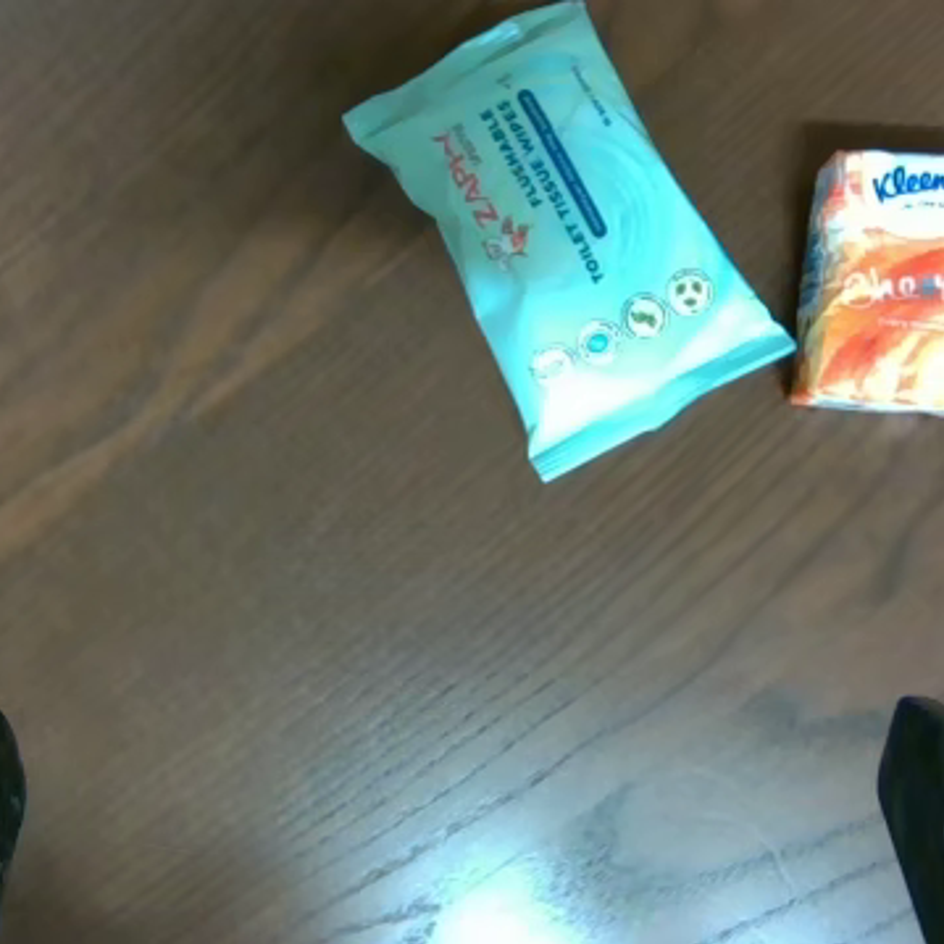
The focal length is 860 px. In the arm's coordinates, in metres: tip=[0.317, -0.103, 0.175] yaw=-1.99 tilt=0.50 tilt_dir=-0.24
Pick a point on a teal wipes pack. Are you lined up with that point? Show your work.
Teal wipes pack: at (564, 235)
Going straight down, the gripper lands at: (493, 613)
Gap right in the image ≈ 0.021 m
Gap up in the image ≈ 0.115 m
Image right, in the arm's axes = (cos(yaw), sin(yaw)) = (cos(-1.99), sin(-1.99)) = (-0.407, -0.913)
Image up, in the arm's axes = (-sin(yaw), cos(yaw)) = (0.913, -0.407)
Move = gap right * image right + gap up * image up = 0.021 * (-0.407, -0.913) + 0.115 * (0.913, -0.407) = (0.096, -0.066) m
Target = tip + move = (0.317, -0.103) + (0.096, -0.066) = (0.413, -0.169) m
Length of the move = sqrt(0.096^2 + (-0.066)^2) = 0.116 m
Lined up (within 0.02 m)? 0.116 >= 0.02, so no
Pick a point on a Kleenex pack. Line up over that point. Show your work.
Kleenex pack: at (916, 285)
Going straight down, the gripper lands at: (493, 613)
Gap right in the image ≈ 0.120 m
Gap up in the image ≈ 0.097 m
Image right, in the arm's axes = (cos(yaw), sin(yaw)) = (cos(-1.99), sin(-1.99)) = (-0.407, -0.913)
Image up, in the arm's axes = (-sin(yaw), cos(yaw)) = (0.913, -0.407)
Move = gap right * image right + gap up * image up = 0.120 * (-0.407, -0.913) + 0.097 * (0.913, -0.407) = (0.040, -0.149) m
Target = tip + move = (0.317, -0.103) + (0.040, -0.149) = (0.357, -0.252) m
Length of the move = sqrt(0.040^2 + (-0.149)^2) = 0.154 m
Lined up before moving (within 0.02 m)? 0.154 >= 0.02, so no
